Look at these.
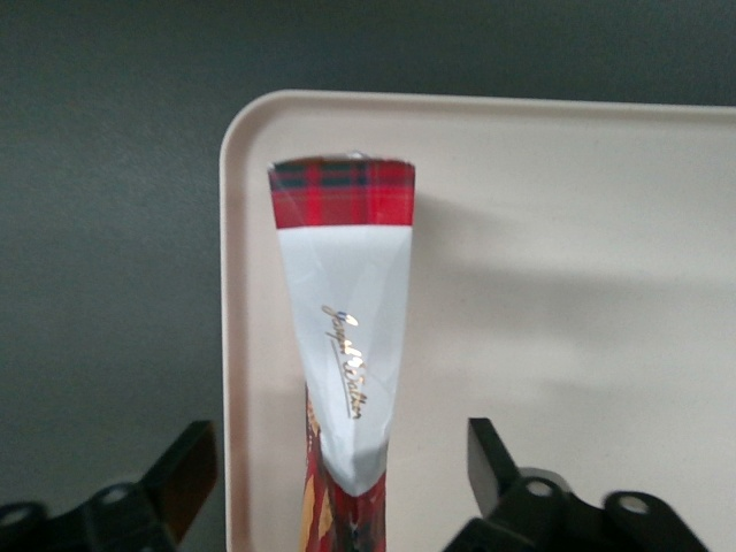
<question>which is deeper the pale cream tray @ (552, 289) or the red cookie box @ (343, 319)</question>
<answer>The pale cream tray.</answer>
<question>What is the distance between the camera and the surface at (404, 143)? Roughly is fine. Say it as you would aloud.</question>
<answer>Twenty-two centimetres.</answer>
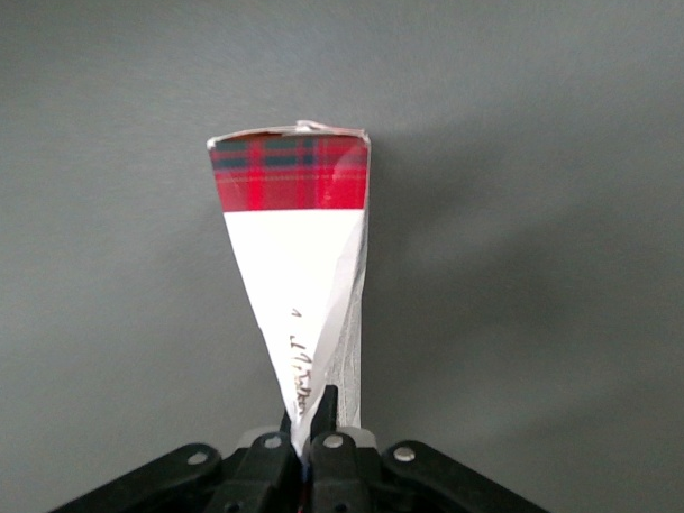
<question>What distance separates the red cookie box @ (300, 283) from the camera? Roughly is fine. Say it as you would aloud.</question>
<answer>Thirteen centimetres.</answer>
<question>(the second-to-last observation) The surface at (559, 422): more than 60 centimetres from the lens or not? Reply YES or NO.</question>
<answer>NO.</answer>
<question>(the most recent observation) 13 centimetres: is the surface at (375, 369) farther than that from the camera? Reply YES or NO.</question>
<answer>YES.</answer>
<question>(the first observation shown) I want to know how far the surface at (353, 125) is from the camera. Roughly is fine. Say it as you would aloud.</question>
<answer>Twenty-two centimetres.</answer>
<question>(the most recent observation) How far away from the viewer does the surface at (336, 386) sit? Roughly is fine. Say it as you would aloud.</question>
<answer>Fifteen centimetres.</answer>
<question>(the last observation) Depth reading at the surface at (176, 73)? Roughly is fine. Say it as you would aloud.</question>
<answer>Twenty-two centimetres.</answer>
